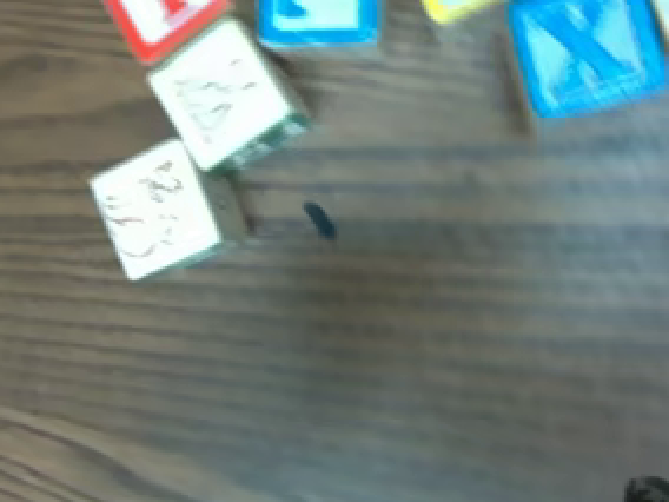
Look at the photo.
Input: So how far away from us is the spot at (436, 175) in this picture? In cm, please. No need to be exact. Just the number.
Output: 22
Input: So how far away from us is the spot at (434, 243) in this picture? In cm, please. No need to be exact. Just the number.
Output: 22
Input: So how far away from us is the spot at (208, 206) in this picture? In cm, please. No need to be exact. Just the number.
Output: 20
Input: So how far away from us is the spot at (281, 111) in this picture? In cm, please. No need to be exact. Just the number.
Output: 20
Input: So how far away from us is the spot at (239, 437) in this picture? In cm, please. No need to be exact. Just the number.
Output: 24
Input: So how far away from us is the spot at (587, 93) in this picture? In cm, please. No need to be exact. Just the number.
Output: 18
